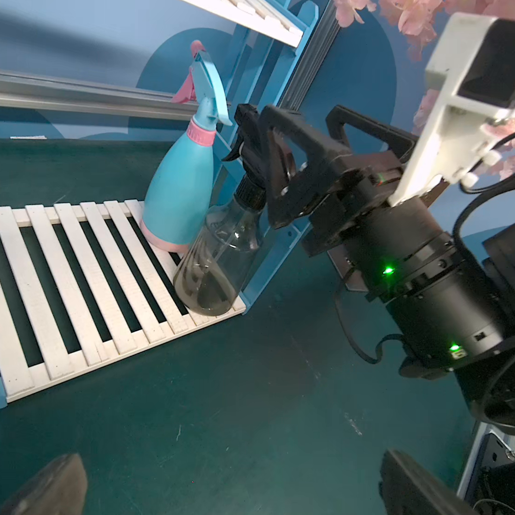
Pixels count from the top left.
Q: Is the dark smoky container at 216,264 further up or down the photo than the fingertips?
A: In the photo, the dark smoky container at 216,264 appears further up.
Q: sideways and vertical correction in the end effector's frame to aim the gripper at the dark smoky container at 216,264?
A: You'd move 1.7 cm to the left and 4.7 cm down.
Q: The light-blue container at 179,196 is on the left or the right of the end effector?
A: Hmm, left.
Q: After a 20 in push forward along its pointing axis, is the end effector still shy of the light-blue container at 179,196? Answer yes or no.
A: no
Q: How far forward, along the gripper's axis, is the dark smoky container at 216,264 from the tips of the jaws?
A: Close to 23.3 cm.
